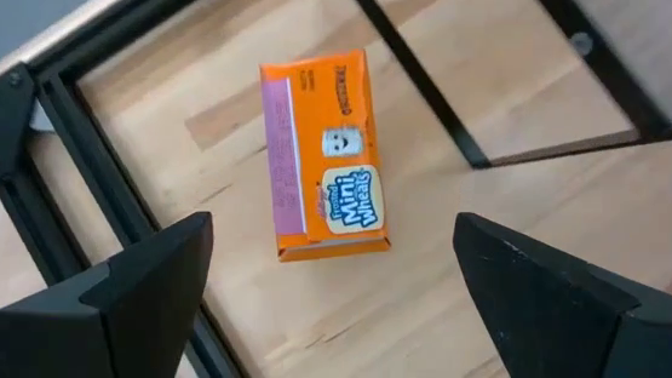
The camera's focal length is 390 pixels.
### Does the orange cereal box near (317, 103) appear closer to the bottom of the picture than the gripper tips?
No.

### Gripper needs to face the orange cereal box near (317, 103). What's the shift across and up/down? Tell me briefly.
5 mm to the left and 28 mm up, roughly.

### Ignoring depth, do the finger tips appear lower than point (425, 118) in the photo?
Yes.

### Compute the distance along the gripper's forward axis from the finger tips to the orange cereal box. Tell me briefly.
I'd say 42 mm.

